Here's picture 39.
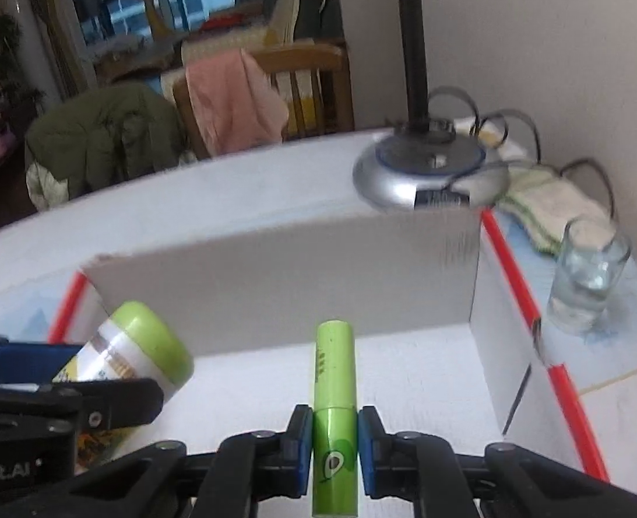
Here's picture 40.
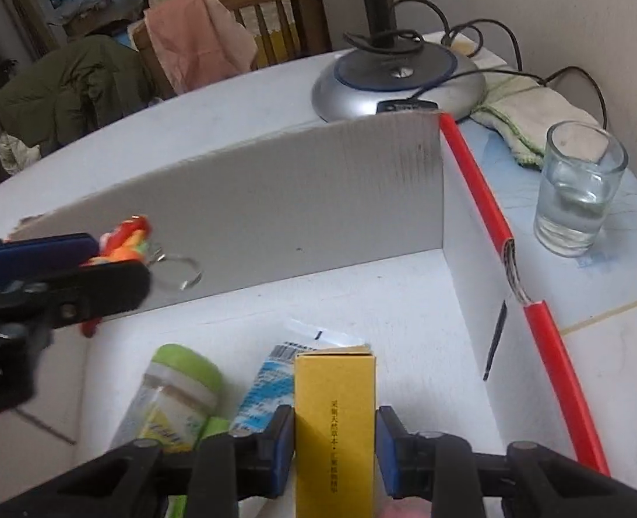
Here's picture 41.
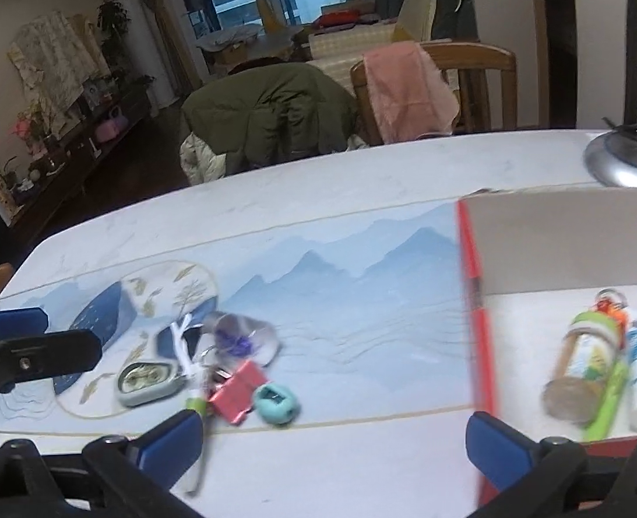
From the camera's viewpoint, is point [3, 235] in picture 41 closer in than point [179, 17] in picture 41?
yes

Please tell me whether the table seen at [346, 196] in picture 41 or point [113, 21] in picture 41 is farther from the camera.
point [113, 21] in picture 41

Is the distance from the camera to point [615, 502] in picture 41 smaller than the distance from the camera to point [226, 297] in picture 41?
yes

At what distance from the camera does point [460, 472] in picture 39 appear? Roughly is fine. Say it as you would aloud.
seven centimetres

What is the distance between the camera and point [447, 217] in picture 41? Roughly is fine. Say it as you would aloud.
forty-nine centimetres

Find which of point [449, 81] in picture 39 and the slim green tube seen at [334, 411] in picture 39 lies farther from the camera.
point [449, 81] in picture 39

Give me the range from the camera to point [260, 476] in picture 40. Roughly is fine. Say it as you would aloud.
nine centimetres

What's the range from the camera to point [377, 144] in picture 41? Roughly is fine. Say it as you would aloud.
one hundred twenty-two centimetres

